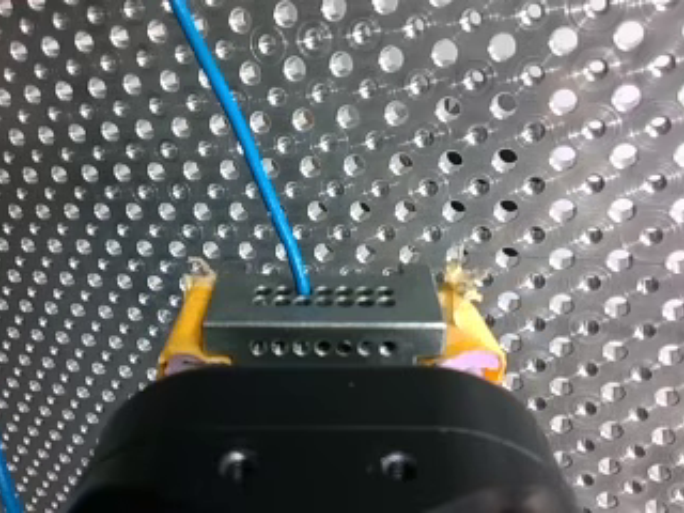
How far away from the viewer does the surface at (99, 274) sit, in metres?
0.342
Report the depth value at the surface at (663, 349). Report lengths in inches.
9.9
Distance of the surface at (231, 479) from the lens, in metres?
0.072
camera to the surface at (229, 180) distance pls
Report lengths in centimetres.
28.6
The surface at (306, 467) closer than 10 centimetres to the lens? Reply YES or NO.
YES
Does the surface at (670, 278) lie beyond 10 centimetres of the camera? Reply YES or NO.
YES
